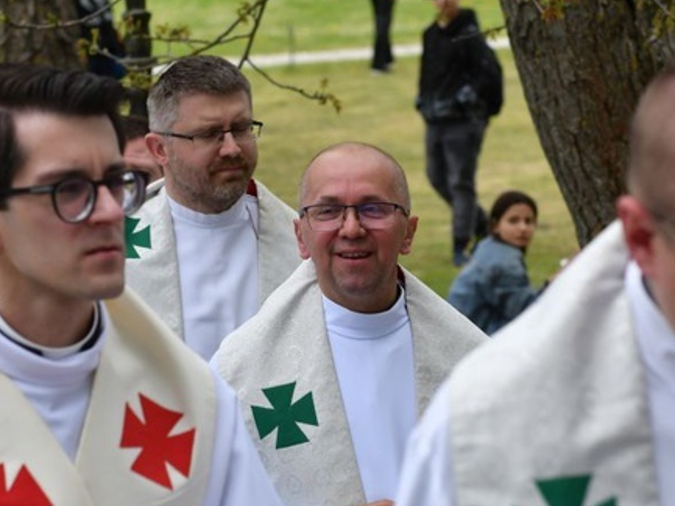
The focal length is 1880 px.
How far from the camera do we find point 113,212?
320 cm

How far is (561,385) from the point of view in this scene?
8.73 feet

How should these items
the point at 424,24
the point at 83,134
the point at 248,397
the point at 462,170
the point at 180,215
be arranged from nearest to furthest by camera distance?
1. the point at 83,134
2. the point at 248,397
3. the point at 180,215
4. the point at 462,170
5. the point at 424,24

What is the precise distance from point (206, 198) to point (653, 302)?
3.31 meters

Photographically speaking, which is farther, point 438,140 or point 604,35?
point 438,140

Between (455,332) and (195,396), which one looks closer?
(195,396)

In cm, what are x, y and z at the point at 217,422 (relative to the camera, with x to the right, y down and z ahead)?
(-23, 32, 352)

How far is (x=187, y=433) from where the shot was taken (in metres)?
3.47

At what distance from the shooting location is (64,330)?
3.34m

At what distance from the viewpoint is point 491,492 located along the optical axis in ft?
8.64

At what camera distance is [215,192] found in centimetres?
579

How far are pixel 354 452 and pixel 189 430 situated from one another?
1.20m

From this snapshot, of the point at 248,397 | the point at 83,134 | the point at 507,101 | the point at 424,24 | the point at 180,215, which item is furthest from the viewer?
the point at 424,24

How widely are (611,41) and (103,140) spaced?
3.26 meters

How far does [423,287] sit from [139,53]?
351 centimetres

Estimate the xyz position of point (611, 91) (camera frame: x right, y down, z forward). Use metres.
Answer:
(0.91, -0.54, 6.24)

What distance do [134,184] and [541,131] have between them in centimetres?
310

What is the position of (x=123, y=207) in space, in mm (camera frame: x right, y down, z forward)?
(-379, -80, 3334)

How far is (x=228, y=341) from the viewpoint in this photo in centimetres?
481

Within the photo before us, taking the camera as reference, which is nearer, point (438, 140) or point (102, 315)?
point (102, 315)

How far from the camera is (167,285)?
5.91m

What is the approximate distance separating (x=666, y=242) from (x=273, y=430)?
230 cm

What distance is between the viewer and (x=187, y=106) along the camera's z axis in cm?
559
